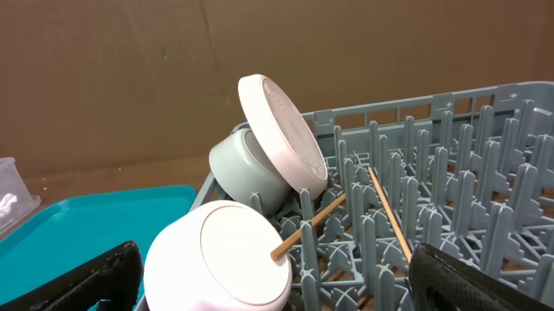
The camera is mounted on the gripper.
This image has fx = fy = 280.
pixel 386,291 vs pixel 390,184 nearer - Pixel 386,291
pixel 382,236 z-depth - 12.9 in
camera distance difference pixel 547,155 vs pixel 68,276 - 9.5 in
